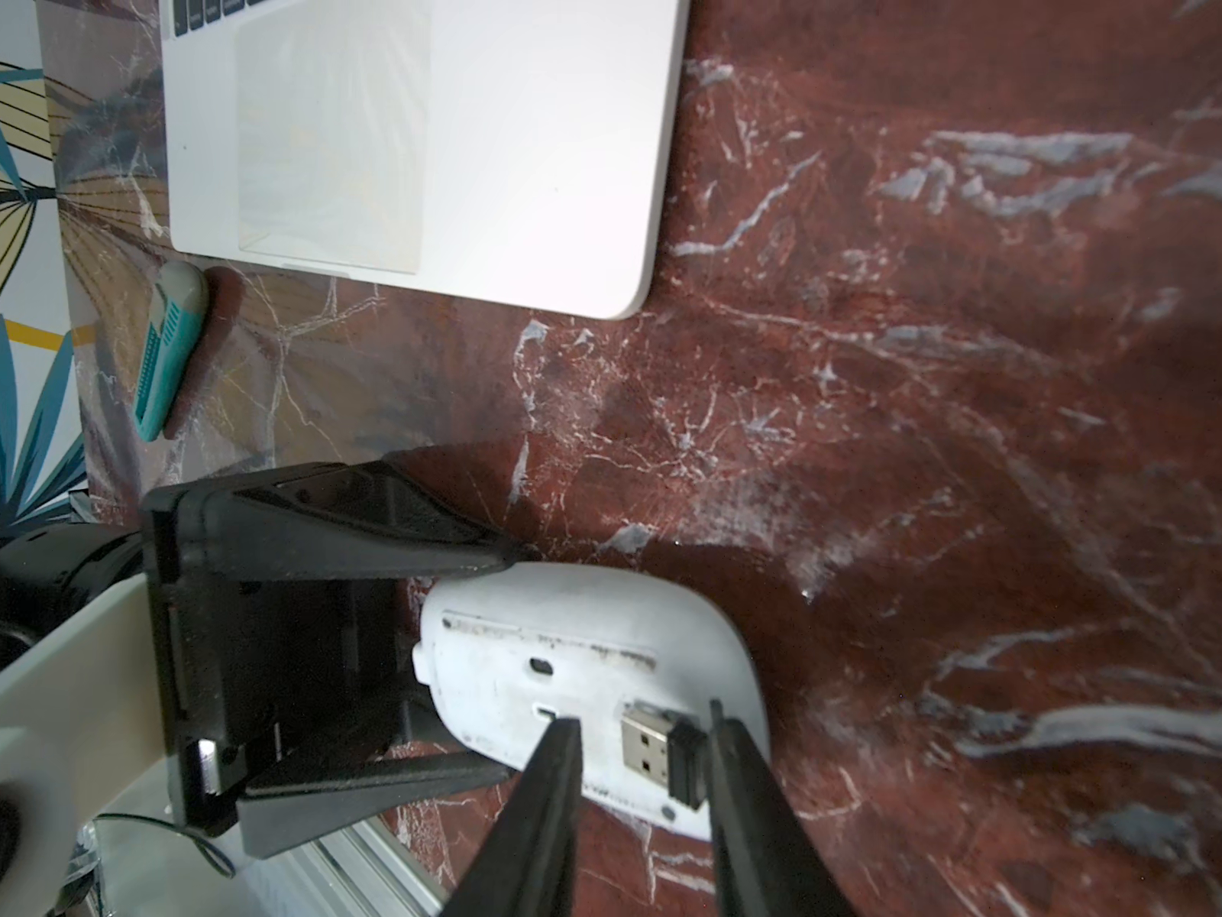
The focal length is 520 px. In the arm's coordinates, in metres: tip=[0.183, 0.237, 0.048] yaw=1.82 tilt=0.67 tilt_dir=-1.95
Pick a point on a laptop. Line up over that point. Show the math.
Laptop: at (422, 144)
Where the gripper would land: (682, 706)
Offset right in the picture ≈ -0.100 m
Offset up in the picture ≈ 0.133 m
Picture right, in the arm's axes = (cos(yaw), sin(yaw)) = (cos(1.82), sin(1.82)) = (-0.247, 0.969)
Picture up, in the arm's axes = (-sin(yaw), cos(yaw)) = (-0.969, -0.247)
Move = offset right × picture right + offset up × picture up = -0.100 × (-0.247, 0.969) + 0.133 × (-0.969, -0.247) = (-0.104, -0.130) m
Goal = tip + move = (0.183, 0.237) + (-0.104, -0.130) = (0.079, 0.107) m
Distance to move = √((-0.104)² + (-0.130)²) = 0.166 m
Lined up already (within 0.02 m)? 0.166 ≥ 0.02, so no
